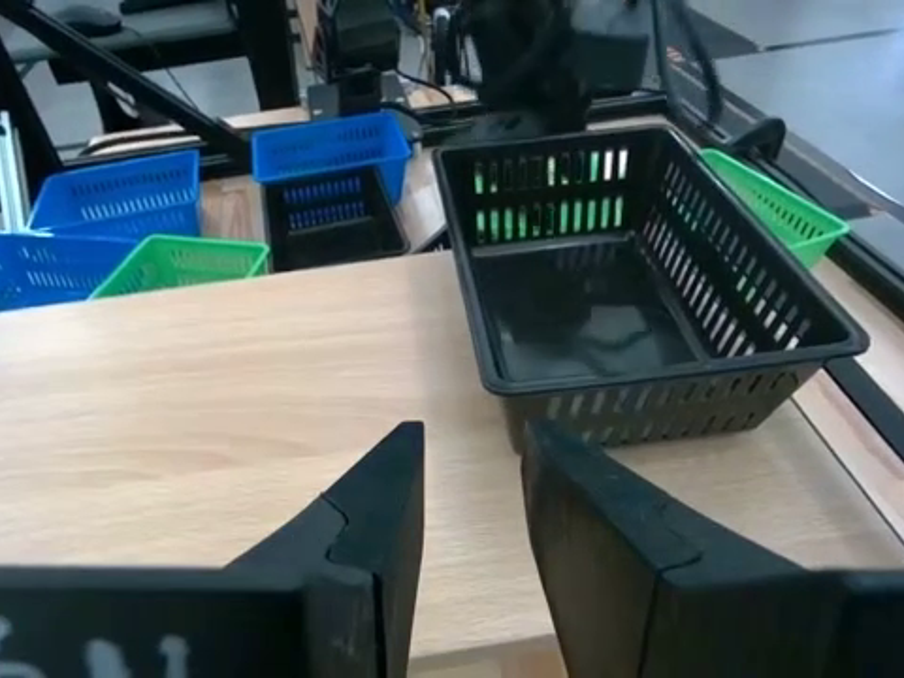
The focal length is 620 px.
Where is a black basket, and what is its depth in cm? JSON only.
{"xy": [328, 213], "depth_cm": 64.4}
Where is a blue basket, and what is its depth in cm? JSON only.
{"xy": [300, 151], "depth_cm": 71.5}
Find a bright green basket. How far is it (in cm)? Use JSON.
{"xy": [801, 225], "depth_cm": 49.9}
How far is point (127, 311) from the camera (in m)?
0.34
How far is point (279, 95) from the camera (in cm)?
131.1
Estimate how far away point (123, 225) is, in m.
0.63
